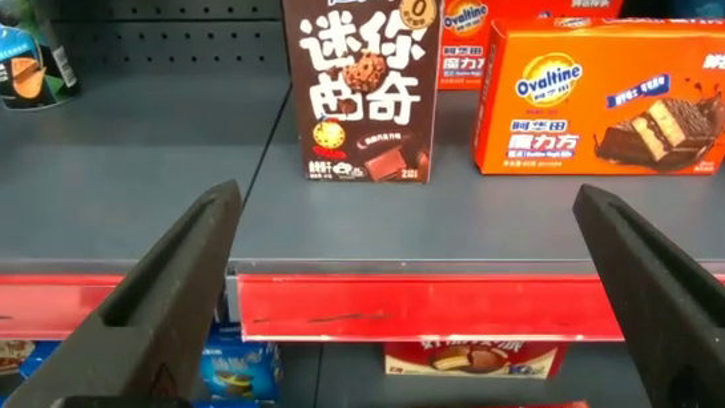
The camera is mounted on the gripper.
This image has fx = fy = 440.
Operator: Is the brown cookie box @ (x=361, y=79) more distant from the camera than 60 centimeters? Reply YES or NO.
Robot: NO
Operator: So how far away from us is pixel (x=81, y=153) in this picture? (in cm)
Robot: 35.4 centimeters
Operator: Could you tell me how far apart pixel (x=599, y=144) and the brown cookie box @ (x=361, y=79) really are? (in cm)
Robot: 17.3 centimeters
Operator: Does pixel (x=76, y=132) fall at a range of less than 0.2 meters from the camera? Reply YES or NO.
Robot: NO
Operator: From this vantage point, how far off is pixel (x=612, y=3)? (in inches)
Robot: 15.0 inches
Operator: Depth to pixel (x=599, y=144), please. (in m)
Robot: 0.297 meters
